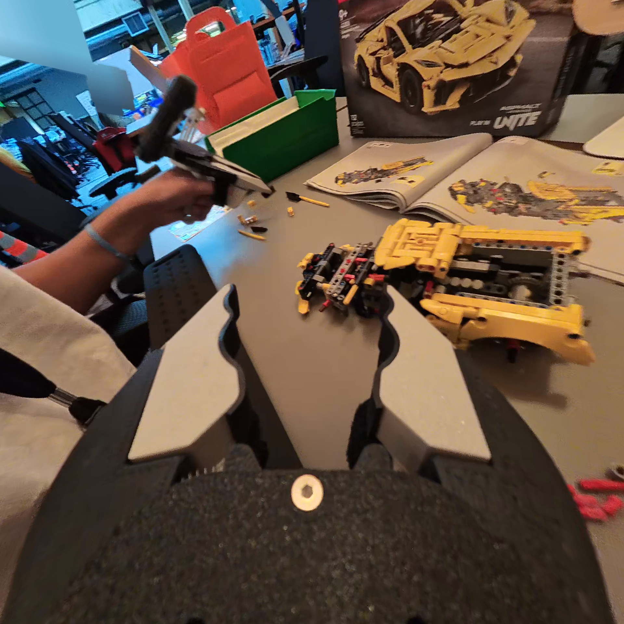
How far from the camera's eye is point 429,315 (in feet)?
0.69

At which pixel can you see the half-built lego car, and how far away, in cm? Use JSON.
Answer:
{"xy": [473, 280], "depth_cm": 22.3}

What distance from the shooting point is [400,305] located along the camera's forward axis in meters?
0.11

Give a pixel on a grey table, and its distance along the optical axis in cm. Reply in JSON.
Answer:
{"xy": [304, 388], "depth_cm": 24.2}

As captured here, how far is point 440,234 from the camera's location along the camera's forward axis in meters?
0.22

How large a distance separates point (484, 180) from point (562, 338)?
0.26m

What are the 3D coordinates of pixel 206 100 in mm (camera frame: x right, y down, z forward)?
(-367, -737, 911)

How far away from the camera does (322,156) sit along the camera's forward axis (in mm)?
618

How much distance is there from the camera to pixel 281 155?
0.59 metres

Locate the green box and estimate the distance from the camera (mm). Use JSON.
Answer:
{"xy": [280, 138], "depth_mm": 562}

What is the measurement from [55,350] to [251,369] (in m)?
0.19

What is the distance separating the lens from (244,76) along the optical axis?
0.93m

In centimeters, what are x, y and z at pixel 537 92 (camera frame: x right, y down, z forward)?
(31.1, -30.3, 36.1)

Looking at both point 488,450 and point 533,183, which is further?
point 533,183

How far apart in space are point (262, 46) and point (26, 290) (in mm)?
5124

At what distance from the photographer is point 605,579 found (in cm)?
12.7

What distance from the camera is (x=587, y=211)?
10.79 inches

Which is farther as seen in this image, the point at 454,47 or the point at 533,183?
the point at 454,47

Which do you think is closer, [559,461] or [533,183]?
[559,461]

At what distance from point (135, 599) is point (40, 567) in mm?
20
